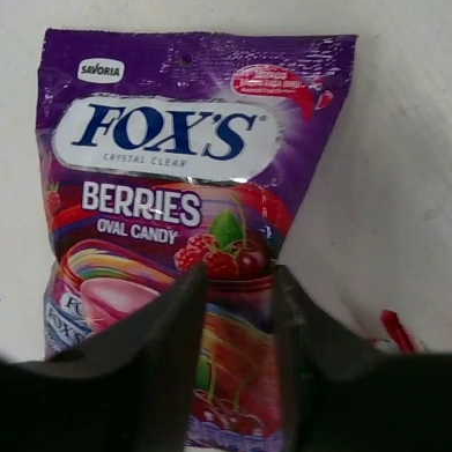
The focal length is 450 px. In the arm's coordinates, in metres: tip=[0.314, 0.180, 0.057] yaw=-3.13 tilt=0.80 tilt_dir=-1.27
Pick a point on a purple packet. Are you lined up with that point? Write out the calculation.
Purple packet: pixel (182, 142)
Spot straight below the gripper: (241, 273)
Gap right in the image ≈ -0.024 m
Gap up in the image ≈ 0.044 m
Image right, in the arm's axes = (cos(yaw), sin(yaw)) = (cos(-3.13), sin(-3.13)) = (-1.000, -0.012)
Image up, in the arm's axes = (-sin(yaw), cos(yaw)) = (0.012, -1.000)
Move = gap right · image right + gap up · image up = -0.024 · (-1.000, -0.012) + 0.044 · (0.012, -1.000) = (0.025, -0.044) m
New position = tip + move = (0.314, 0.180) + (0.025, -0.044) = (0.339, 0.136) m
Distance to move = √(0.025² + (-0.044)²) = 0.051 m
Lined up (within 0.02 m)? 0.051 ≥ 0.02, so no
